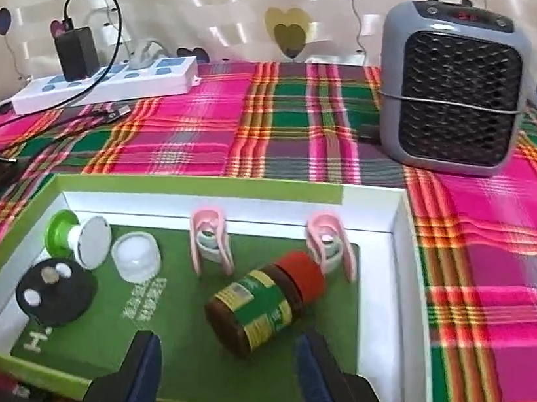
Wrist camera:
Input: For someone standing across from the camera and looking straight back at it, is the white round cap at (135, 251) to the left or right of the grey heater at (456, 63)?
Output: right
Input: Sweeping a ruler's edge bottom-to-top across the picture, which object does it meet first, the grey heater at (456, 63) or the white round cap at (135, 251)?
Output: the white round cap
Input: To slide the white round cap at (135, 251) toward the centre of the photo, which side of it should you push on, right or left?
Output: left
